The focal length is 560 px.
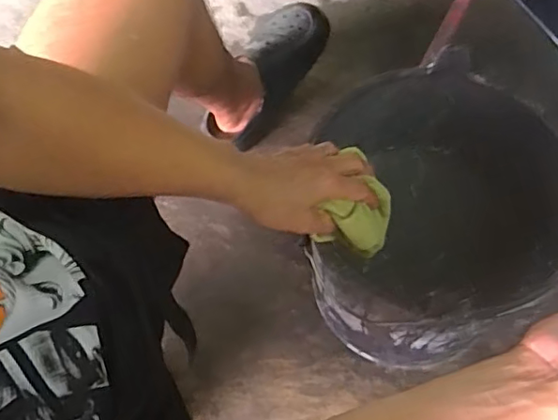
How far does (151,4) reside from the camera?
0.482m

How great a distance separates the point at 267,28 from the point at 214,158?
1.748ft

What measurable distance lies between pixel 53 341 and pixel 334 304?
42.0 centimetres

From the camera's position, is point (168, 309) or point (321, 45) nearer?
point (168, 309)

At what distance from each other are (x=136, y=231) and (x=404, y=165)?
1.178ft

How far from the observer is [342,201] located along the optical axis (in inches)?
20.73

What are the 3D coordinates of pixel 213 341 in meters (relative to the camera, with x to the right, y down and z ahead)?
(-0.092, 0.186, 0.798)

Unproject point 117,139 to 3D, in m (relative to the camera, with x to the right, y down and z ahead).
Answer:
(-0.106, -0.046, 0.373)

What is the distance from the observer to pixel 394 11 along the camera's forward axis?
1079 mm

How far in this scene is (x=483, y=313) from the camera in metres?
0.506

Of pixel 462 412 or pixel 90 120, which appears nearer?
pixel 462 412

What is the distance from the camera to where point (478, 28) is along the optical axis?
3.318 feet

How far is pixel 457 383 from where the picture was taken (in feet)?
1.097

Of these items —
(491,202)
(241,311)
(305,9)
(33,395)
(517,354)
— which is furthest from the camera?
(305,9)

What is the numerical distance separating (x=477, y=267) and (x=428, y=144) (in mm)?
182

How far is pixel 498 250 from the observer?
68.5 centimetres

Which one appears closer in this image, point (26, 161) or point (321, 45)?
point (26, 161)

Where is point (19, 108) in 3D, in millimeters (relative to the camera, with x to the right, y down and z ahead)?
(-147, -57, 323)

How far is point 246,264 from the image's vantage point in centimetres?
84.7

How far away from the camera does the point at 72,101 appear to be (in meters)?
0.346

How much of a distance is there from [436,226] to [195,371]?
383 millimetres

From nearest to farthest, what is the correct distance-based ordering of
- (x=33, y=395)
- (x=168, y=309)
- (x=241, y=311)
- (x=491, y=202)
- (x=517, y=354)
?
1. (x=33, y=395)
2. (x=517, y=354)
3. (x=168, y=309)
4. (x=491, y=202)
5. (x=241, y=311)

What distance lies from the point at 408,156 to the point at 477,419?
0.469 meters
